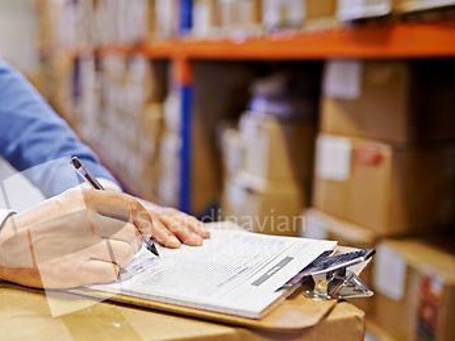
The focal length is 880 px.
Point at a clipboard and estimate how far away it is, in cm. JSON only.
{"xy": [287, 307], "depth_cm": 76.6}
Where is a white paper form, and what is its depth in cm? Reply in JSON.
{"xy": [221, 273], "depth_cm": 82.1}
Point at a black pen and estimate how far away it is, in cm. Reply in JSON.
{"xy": [100, 187], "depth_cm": 88.1}
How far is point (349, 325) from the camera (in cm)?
75.2
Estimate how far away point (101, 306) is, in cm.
78.7
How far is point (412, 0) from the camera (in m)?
1.237
